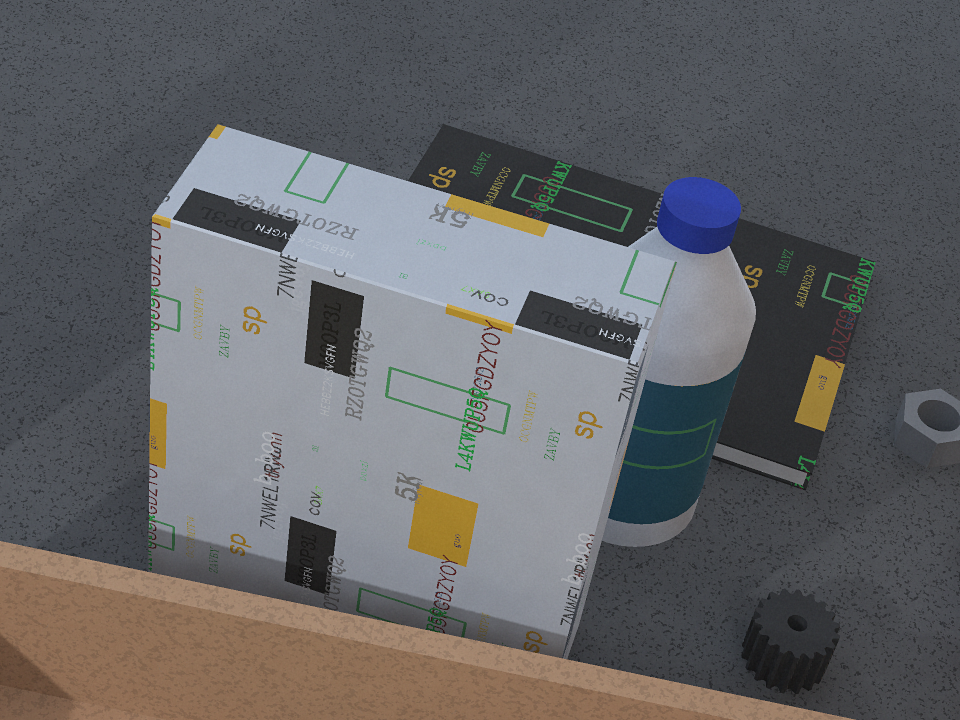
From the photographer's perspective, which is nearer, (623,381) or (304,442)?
(623,381)

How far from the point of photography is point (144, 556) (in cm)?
76.9

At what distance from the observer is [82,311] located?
0.865 m

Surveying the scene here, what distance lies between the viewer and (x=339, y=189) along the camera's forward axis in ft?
2.088

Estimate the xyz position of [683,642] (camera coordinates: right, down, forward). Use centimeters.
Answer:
(8.4, 11.6, 77.3)

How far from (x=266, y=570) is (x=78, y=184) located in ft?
0.956

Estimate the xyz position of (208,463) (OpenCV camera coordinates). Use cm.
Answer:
(-9.9, 3.8, 68.9)

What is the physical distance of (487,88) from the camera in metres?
1.029

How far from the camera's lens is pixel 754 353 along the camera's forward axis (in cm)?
88.7

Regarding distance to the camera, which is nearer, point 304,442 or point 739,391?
point 304,442

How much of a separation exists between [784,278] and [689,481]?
179 millimetres

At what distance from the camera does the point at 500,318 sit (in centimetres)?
60.1

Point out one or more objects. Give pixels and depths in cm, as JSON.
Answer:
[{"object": "box", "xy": [387, 394], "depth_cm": 63.7}, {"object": "nut", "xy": [925, 437], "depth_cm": 85.5}]

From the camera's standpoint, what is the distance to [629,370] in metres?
0.597

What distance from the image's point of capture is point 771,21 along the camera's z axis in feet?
3.653

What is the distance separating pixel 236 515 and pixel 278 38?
409mm

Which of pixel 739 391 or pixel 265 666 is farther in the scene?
pixel 739 391

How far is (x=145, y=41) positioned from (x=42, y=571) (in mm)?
434
